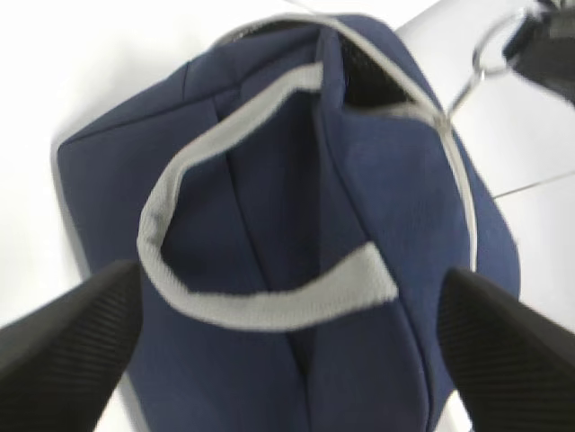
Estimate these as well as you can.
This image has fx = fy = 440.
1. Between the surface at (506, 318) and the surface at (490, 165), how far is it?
75.4 cm
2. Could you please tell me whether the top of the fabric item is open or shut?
Partly open
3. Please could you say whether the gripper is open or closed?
Open
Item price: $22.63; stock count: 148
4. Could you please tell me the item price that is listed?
$22.63
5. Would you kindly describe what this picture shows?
A navy blue fabric bag with light grey straps lies on a white surface, with dark, blurry gripper fingers at the lower left and lower right edges.
